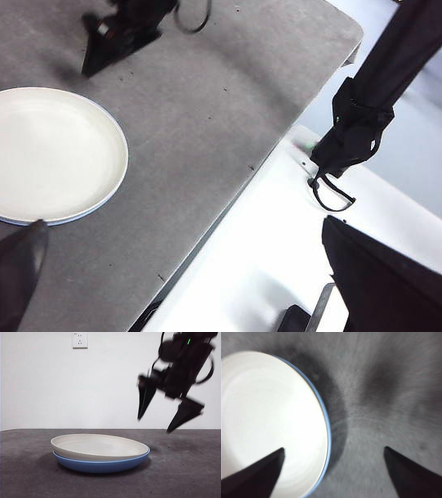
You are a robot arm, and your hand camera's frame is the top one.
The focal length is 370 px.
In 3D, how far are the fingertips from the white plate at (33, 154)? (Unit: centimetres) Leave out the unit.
39.8
